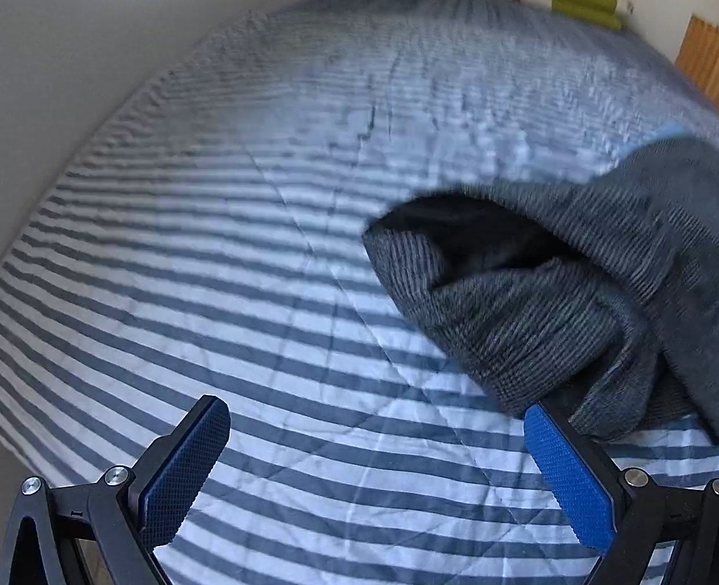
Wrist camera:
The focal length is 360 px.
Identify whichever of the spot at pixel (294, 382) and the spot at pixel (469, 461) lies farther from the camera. spot at pixel (294, 382)
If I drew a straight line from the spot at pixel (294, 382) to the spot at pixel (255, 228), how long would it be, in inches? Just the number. 5.3
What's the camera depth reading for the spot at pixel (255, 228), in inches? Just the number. 11.2
